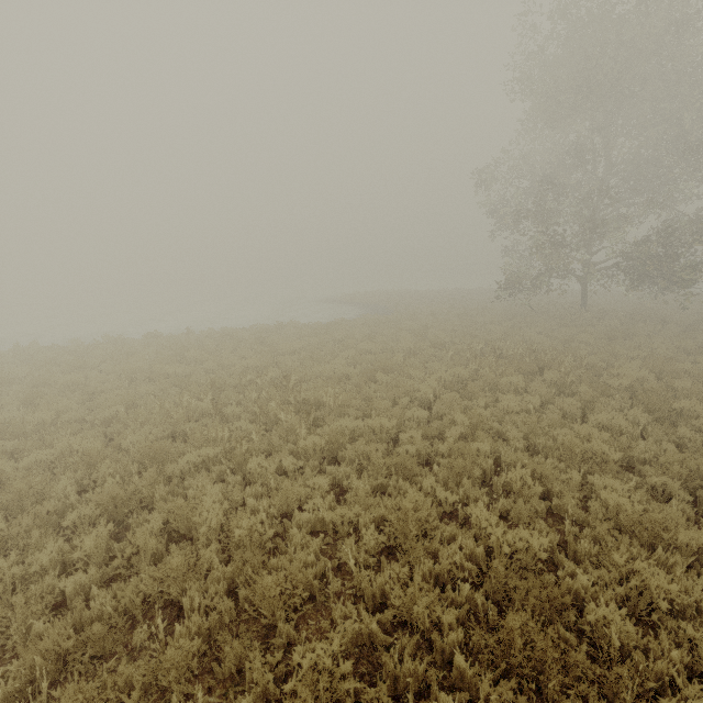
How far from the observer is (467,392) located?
406 inches

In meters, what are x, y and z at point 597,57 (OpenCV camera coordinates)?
(12.36, -14.80, 17.70)

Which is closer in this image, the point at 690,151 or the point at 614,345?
the point at 614,345

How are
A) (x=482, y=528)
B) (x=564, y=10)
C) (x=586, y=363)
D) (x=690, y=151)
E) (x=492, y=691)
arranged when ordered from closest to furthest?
1. (x=492, y=691)
2. (x=482, y=528)
3. (x=586, y=363)
4. (x=690, y=151)
5. (x=564, y=10)

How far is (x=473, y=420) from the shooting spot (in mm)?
8344

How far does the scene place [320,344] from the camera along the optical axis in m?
16.6

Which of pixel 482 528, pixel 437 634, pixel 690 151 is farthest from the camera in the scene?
pixel 690 151

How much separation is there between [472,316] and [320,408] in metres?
15.9

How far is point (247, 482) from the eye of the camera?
692 cm

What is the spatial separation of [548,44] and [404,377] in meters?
21.4

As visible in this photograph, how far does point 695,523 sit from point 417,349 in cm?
1012

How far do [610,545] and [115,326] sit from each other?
97.6ft

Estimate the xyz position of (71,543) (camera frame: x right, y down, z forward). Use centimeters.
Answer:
(-416, 285, 523)

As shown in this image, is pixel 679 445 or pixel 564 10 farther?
pixel 564 10

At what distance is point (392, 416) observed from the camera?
907 centimetres

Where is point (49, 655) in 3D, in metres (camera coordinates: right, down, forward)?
(-3.10, 3.12, 3.61)

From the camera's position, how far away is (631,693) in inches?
127

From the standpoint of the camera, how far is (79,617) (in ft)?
13.5

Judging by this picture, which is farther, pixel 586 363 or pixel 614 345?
pixel 614 345

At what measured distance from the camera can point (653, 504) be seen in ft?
18.3

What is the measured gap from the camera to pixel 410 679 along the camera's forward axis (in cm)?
334

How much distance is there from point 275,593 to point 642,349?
52.9 feet
